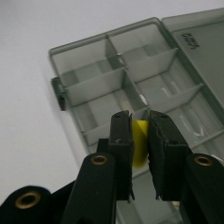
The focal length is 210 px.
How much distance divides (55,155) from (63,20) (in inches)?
7.38

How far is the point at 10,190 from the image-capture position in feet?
0.65

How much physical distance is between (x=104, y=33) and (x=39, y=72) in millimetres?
93

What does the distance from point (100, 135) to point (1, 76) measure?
150 mm

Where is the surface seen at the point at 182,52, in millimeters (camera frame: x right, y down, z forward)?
(75, -64, 216)

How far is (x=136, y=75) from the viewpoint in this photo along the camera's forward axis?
0.754 feet

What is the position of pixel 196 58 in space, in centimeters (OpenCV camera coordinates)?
(10.4, -6.7, 24.8)

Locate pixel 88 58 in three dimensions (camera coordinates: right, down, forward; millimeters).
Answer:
(-27, -64, 244)

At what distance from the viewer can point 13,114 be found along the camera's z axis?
23.0cm

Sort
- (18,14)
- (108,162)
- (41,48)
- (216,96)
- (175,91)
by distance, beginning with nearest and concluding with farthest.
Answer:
(108,162) → (216,96) → (175,91) → (41,48) → (18,14)

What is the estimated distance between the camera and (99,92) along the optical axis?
0.23 meters

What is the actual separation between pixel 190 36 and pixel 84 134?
18.6 centimetres

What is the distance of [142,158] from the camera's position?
9.1 centimetres

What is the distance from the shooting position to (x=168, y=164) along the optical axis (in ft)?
0.23

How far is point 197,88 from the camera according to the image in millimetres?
203

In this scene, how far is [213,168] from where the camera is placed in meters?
0.06

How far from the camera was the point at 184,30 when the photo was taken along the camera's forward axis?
0.846 ft

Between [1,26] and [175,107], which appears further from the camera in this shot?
[1,26]

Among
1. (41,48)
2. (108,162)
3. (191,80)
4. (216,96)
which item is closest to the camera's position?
(108,162)

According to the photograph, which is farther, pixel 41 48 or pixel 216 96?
pixel 41 48

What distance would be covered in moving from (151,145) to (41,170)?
0.15 meters
